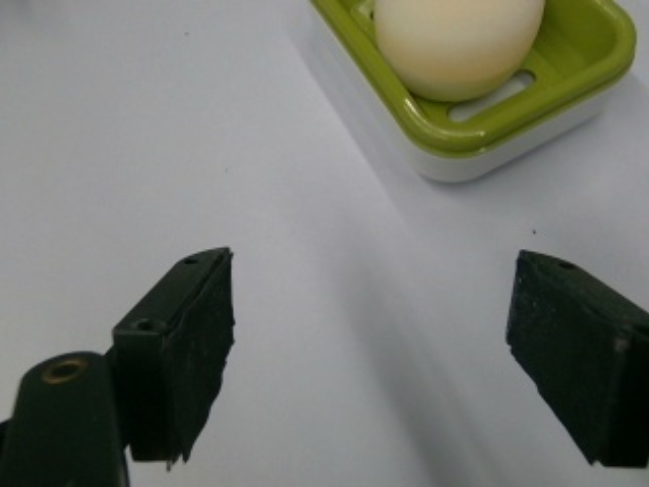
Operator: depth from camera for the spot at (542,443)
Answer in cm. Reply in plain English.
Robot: 14.6 cm.
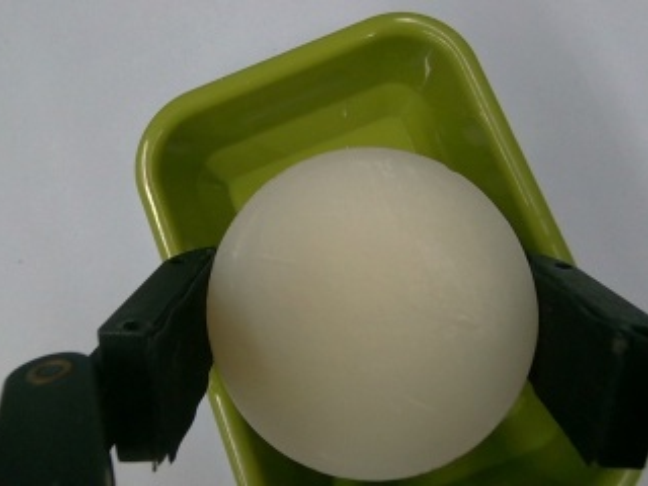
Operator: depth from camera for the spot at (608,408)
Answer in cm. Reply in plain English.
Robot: 6.7 cm.
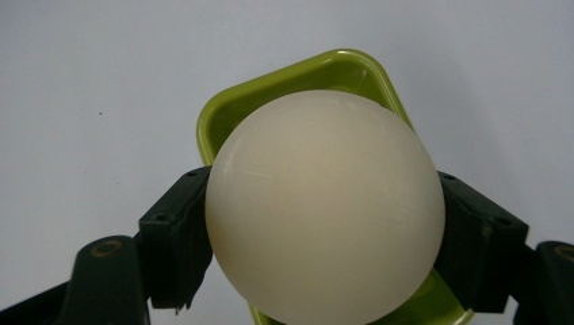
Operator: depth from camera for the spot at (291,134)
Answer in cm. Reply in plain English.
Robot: 7.4 cm.
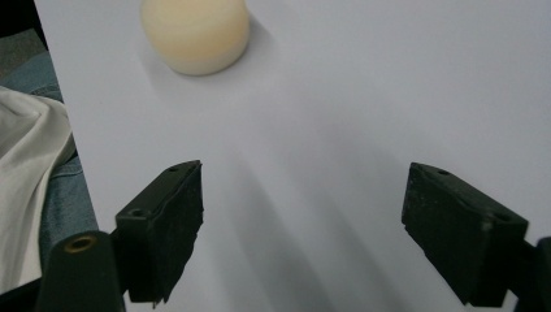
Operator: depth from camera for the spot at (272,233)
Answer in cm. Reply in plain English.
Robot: 13.1 cm.
